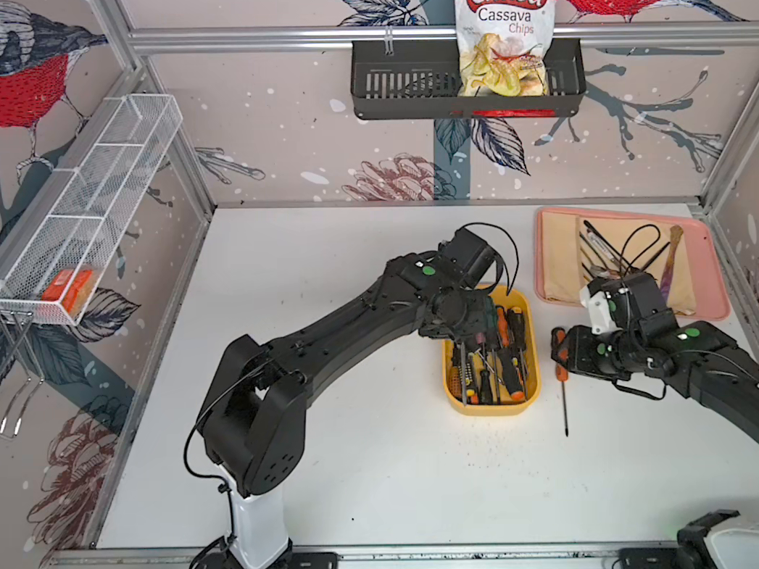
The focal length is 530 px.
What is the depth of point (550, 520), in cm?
80.5
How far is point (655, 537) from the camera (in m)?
0.781
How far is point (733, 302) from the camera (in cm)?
106.8
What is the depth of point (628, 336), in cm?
69.6
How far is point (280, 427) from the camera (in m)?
0.504
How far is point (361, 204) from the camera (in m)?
1.271
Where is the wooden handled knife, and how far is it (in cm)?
(677, 230), 116.7 cm
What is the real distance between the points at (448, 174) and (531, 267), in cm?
30.8
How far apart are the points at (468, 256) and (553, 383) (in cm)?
39.5
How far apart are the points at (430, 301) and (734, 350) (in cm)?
34.0
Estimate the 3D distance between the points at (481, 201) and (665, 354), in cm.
73.0
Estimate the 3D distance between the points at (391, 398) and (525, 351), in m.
0.255
